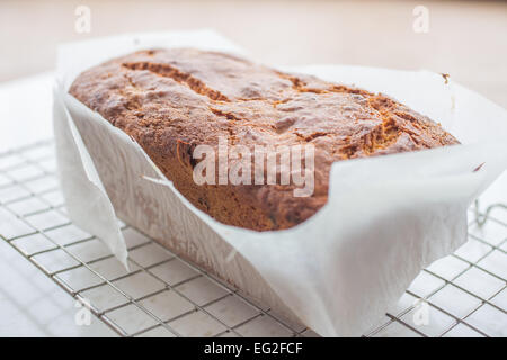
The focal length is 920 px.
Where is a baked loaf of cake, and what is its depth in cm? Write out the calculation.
Position in the image: (246, 119)
Edge pixels: (70, 92), (455, 143)
Size in the image = √((455 - 70)² + (143 - 92)²) = 388 px
Real size ≈ 20.0 cm
Depth = focal length · real size / size in the image = 920 · 20.0 / 388 = 47.4 cm
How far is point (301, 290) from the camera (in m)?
0.404
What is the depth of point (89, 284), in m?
0.479
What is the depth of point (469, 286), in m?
0.479
